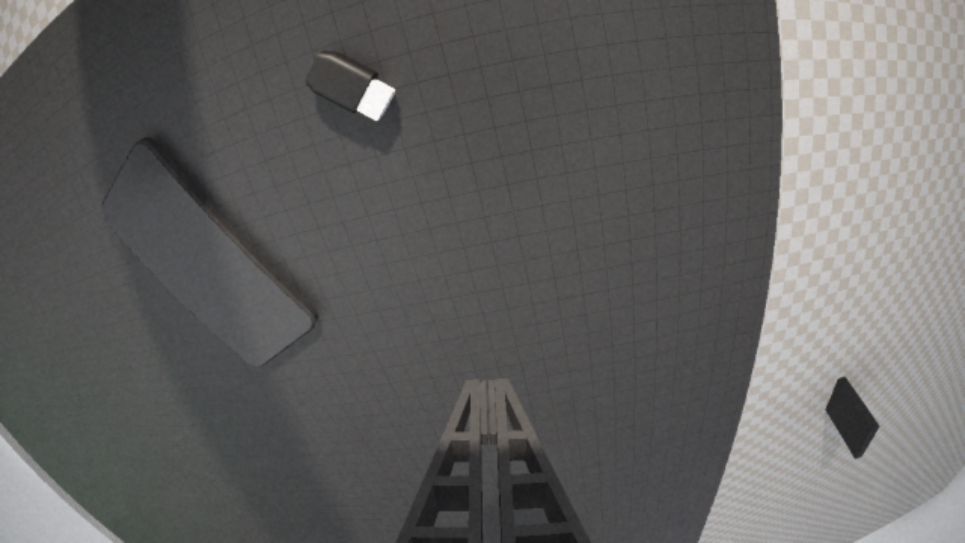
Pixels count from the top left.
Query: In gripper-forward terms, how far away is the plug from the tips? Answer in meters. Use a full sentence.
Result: The plug lies ahead of the gripper tips, along the gripper axis, by 0.115 meters.
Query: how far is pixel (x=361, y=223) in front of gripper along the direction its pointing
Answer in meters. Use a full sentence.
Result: The gripper's remaining advance to be level with pixel (x=361, y=223) is 0.127 meters.
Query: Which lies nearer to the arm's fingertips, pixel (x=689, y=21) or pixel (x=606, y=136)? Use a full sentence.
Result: Of pixel (x=689, y=21) and pixel (x=606, y=136), the one closer to the gripper's fingertips is pixel (x=606, y=136).
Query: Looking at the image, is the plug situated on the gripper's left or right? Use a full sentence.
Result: Horizontally, the plug is offset from the gripper to the left.
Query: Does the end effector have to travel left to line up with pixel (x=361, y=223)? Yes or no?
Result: Yes.
